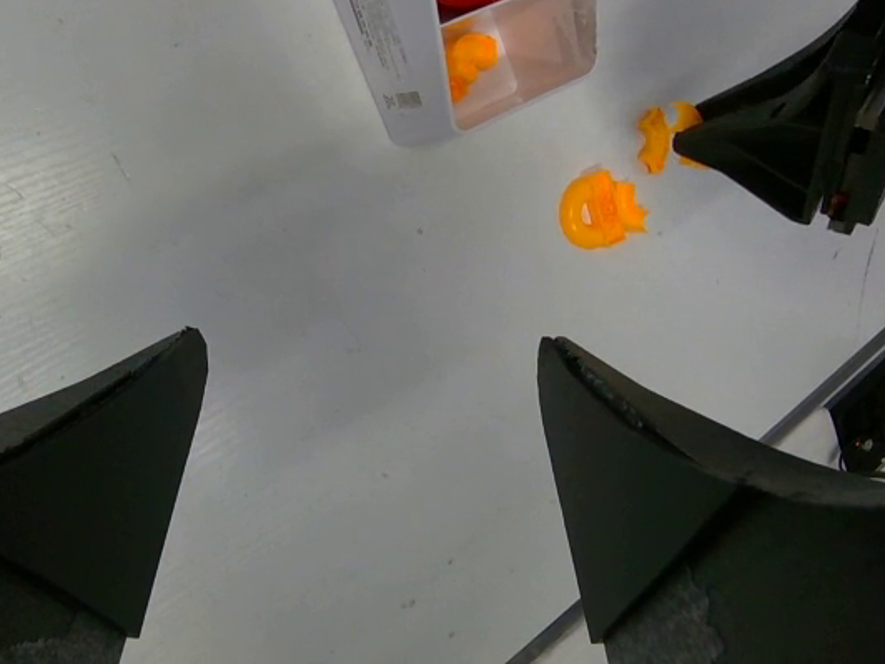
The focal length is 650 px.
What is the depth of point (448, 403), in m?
0.392
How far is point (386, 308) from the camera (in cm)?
37.1
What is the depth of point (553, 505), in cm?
42.9
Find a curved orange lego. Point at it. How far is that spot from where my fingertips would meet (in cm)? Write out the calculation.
Where the fingertips would meet: at (369, 346), depth: about 14.9 cm
Curved orange lego: at (599, 205), depth: about 41.9 cm
Ahead = object depth - fingertip depth = 41.9 - 14.9 = 27.0 cm
Right of the fingertips: about 13.8 cm
Down from the fingertips: about -5.8 cm
Distance = sqrt(ahead^2 + right^2 + down^2) = sqrt(27.0^2 + 13.8^2 + (-5.8)^2) = 30.9 cm
